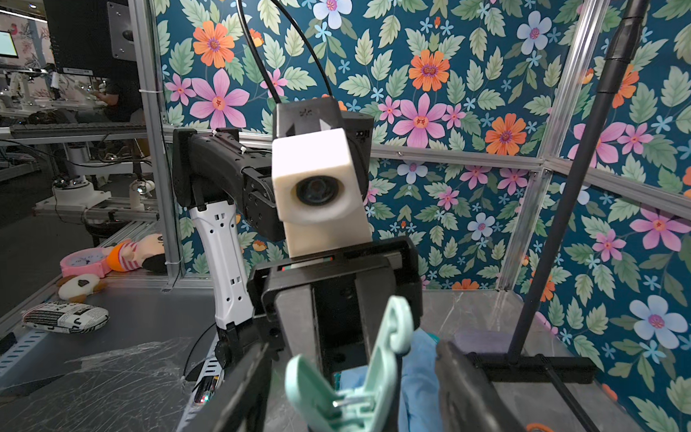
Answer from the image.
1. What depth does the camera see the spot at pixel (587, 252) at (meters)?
0.666
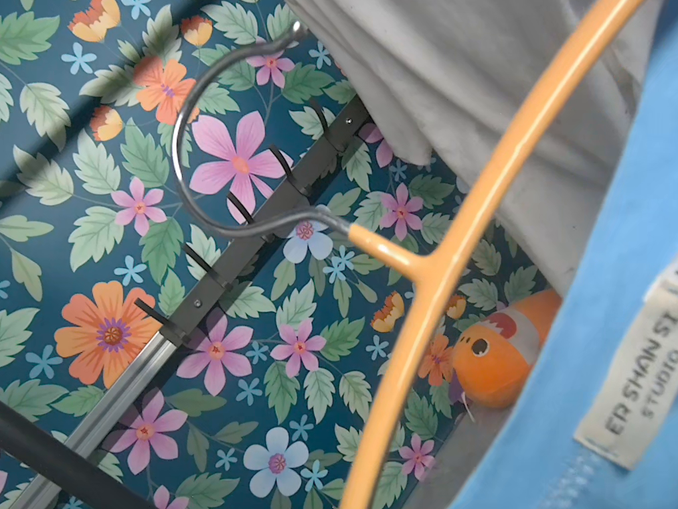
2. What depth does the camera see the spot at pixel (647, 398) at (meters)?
0.100
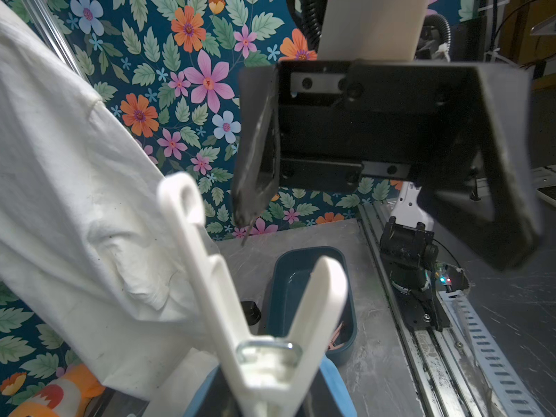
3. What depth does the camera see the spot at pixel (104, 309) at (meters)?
0.372
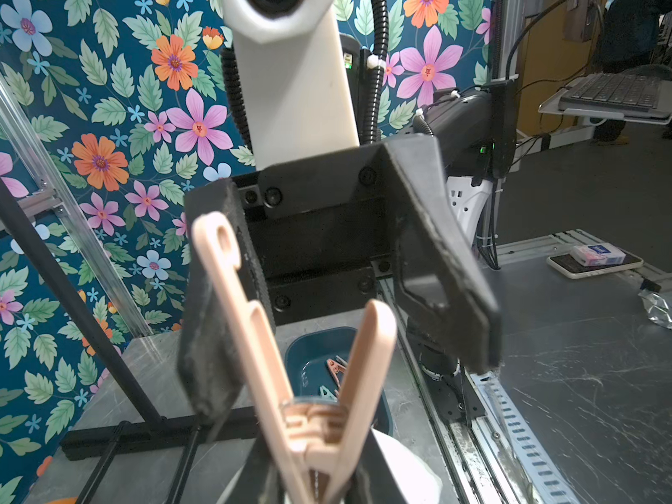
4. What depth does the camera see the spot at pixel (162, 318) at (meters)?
0.800
